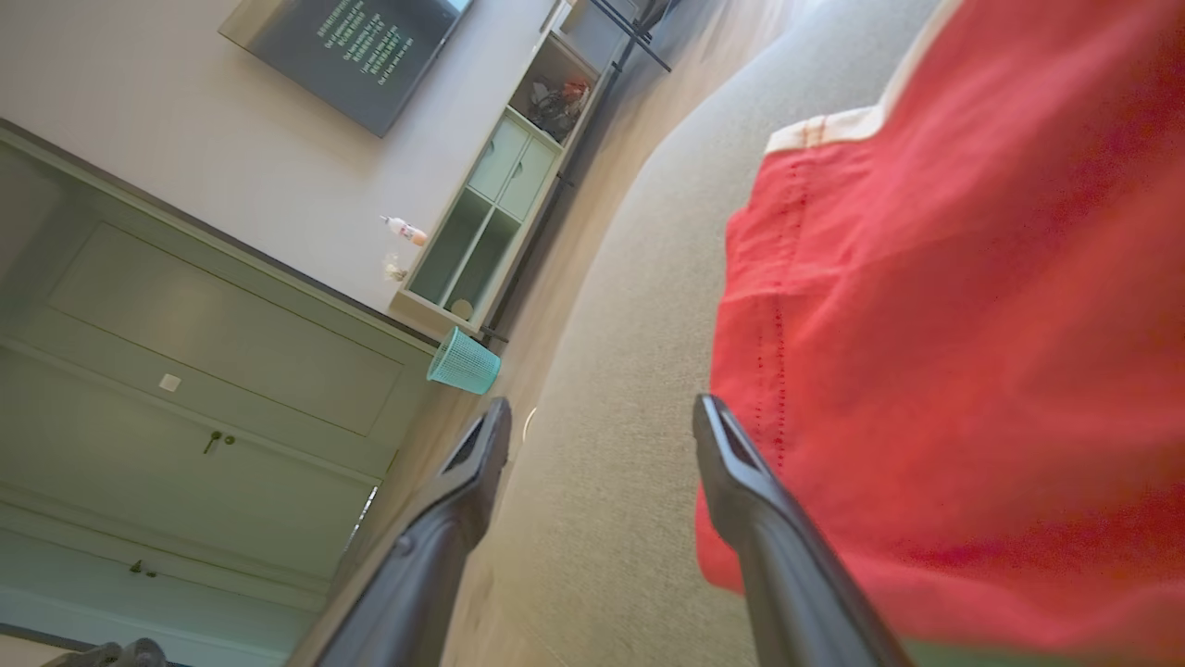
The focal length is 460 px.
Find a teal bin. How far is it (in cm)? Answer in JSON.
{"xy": [467, 364], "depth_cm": 191.9}
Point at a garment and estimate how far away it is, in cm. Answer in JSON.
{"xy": [948, 348], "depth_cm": 9.0}
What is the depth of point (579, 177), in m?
2.423
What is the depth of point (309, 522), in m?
2.806
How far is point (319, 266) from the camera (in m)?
2.099
